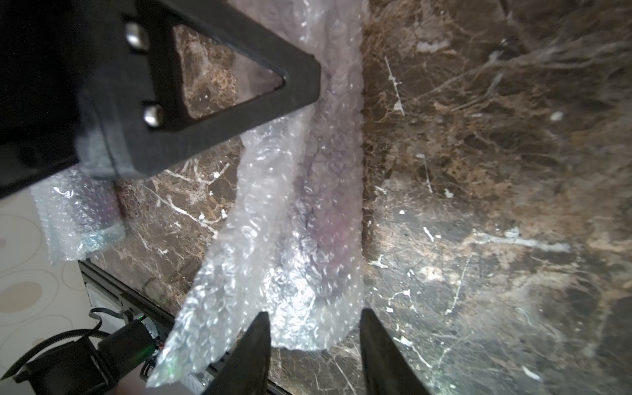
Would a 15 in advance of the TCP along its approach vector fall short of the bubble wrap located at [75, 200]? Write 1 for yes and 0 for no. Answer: 0
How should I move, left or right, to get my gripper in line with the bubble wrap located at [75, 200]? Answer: Easy: left.
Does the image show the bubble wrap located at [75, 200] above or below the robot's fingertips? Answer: The bubble wrap located at [75, 200] appears above the robot's fingertips in the image.
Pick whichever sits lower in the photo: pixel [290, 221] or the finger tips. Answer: The finger tips are lower in the photo.
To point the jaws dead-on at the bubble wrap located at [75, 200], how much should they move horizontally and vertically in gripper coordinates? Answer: Go 12.9 in to the left and 2.0 in down.
